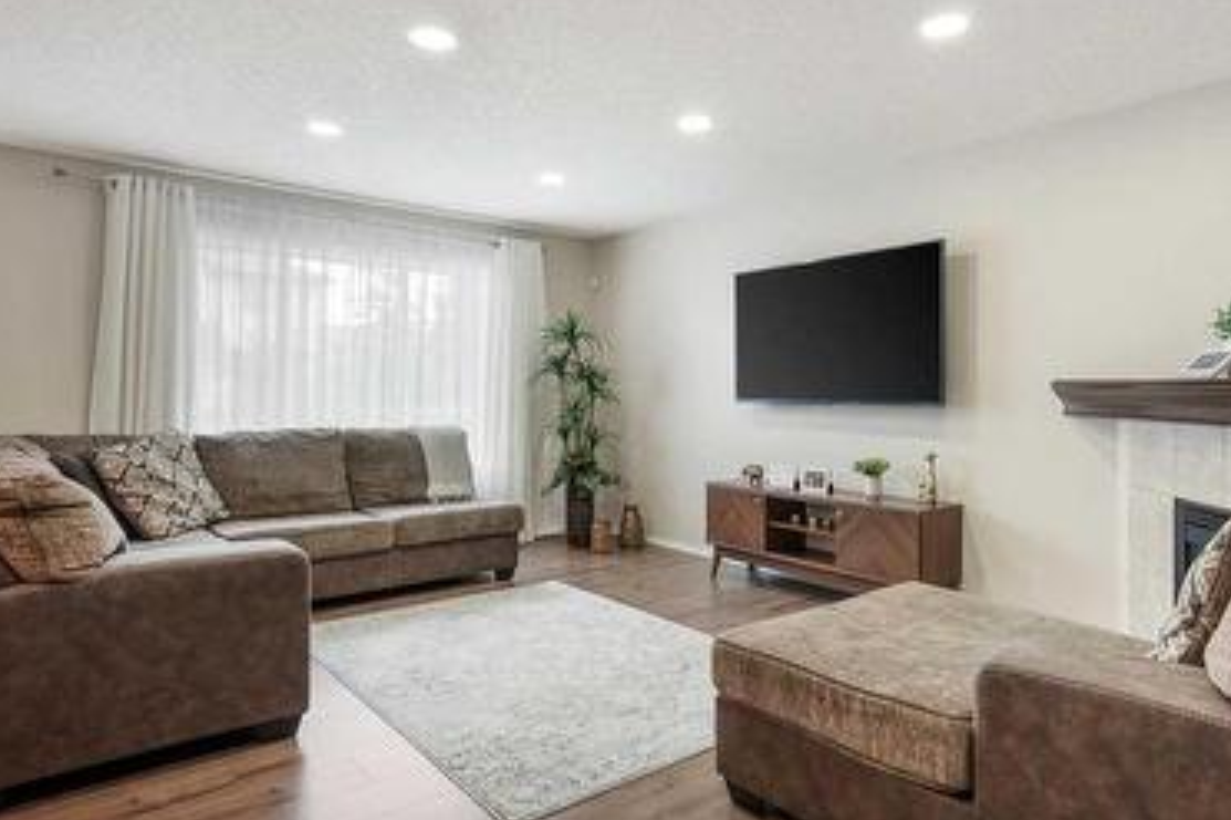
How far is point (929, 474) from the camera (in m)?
4.012
